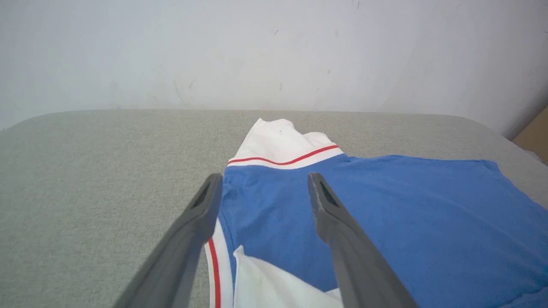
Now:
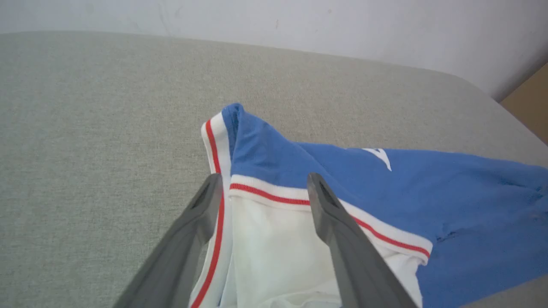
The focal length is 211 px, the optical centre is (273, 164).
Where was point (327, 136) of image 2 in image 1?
hidden
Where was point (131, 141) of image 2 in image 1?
[137, 229]
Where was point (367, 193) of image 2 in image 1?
hidden
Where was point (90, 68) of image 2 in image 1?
[109, 151]
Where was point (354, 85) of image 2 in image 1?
[354, 148]
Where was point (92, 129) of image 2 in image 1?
[104, 218]
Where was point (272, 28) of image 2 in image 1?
[276, 91]
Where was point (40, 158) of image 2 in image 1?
[55, 250]
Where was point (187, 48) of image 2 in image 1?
[196, 124]
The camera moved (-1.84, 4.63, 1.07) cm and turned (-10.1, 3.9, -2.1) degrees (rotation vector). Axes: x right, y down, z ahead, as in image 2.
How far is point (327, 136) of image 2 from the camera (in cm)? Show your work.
Match in image 1: hidden, so can't triangulate
Depth by eye ≈ 25.1 cm
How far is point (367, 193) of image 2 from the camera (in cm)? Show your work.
Match in image 1: hidden, so can't triangulate
Depth by eye ≈ 20.6 cm
